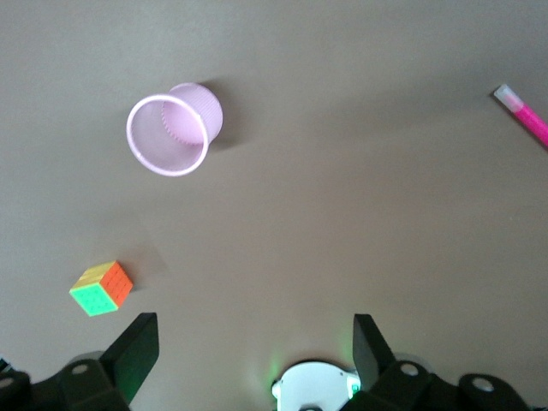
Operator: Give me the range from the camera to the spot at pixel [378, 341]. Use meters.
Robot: 0.124
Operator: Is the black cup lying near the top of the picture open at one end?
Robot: The cup is light purple rather than black, and yes, its open end is visible.
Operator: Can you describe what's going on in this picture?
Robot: A light purple cup lies on a plain greyish surface, with a small multicoloured cube below it and part of a bright pink pen-like object at the right edge. Black gripper parts reach in from the bottom, with a white rounded object showing green light between them.
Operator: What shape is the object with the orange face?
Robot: It is a cube.
